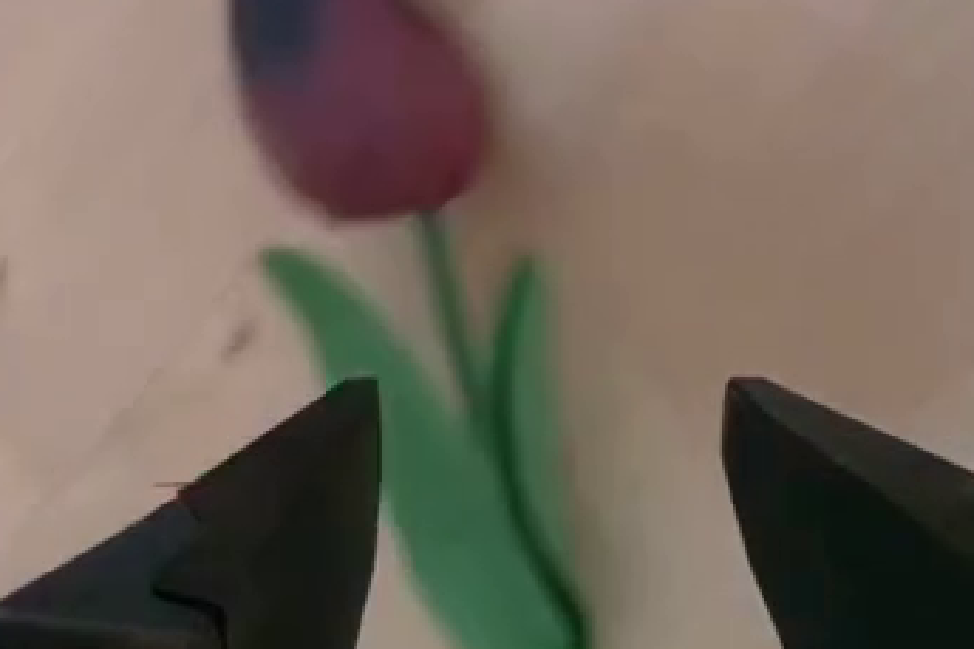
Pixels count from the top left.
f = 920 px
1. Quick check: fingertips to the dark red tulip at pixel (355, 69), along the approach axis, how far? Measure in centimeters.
Looks like 2.7 cm.
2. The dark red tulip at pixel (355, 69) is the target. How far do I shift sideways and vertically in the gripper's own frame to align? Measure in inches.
The gripper should go 1.0 in to the left and 1.6 in up.
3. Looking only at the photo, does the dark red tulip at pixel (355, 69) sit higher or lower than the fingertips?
The dark red tulip at pixel (355, 69) is higher in the photo.
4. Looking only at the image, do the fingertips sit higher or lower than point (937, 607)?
The fingertips are higher in the image.
